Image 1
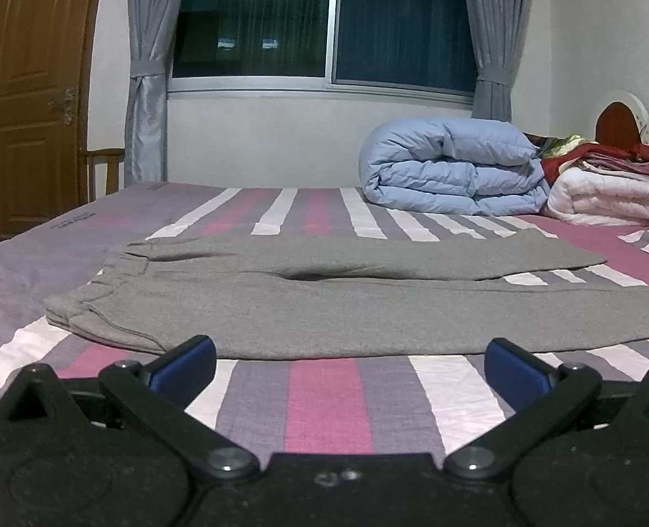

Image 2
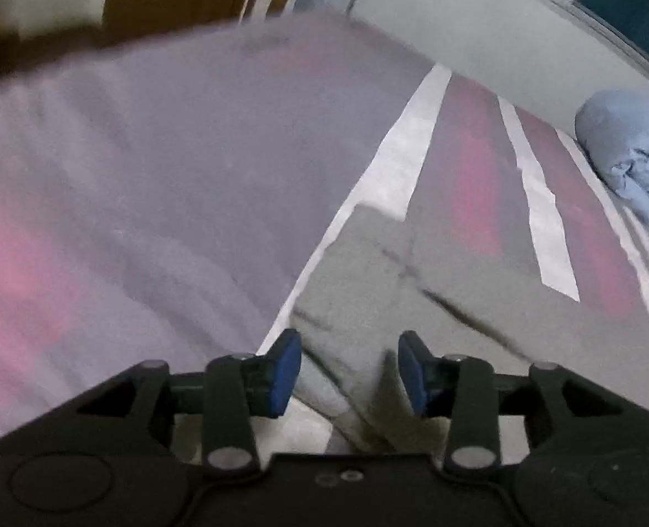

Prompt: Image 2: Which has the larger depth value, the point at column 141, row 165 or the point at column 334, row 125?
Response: point at column 334, row 125

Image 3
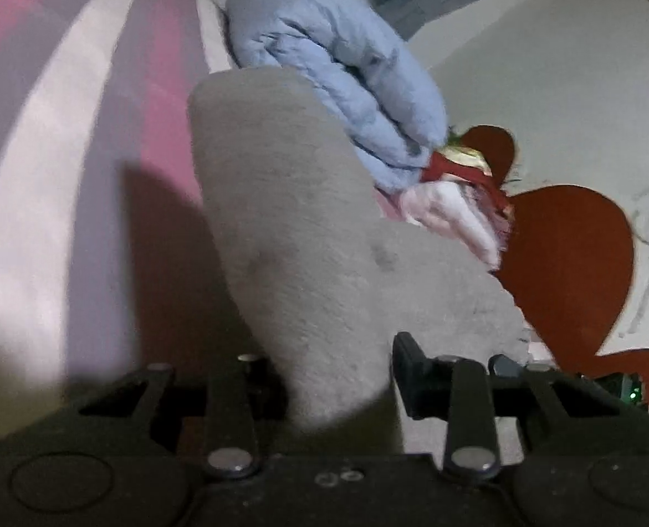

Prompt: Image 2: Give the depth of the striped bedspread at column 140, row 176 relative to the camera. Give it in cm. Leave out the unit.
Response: 27.4

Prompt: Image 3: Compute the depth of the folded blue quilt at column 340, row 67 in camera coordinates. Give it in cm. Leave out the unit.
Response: 71.3

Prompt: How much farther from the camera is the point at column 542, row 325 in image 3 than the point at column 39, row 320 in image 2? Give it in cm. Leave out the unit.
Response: 100.3

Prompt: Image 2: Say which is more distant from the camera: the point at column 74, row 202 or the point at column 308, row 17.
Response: point at column 308, row 17

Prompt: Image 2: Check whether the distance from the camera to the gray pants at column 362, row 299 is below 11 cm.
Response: no

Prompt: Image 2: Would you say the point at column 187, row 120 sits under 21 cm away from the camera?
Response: no

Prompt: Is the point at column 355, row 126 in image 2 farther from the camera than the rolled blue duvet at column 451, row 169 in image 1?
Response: no

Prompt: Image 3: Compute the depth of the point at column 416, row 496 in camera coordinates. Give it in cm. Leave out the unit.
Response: 5.4

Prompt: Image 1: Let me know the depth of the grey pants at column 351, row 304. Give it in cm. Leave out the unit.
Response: 47.3

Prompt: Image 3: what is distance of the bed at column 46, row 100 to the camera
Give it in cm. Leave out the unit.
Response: 20.6

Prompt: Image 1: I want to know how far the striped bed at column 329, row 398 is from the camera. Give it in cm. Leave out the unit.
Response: 29.5

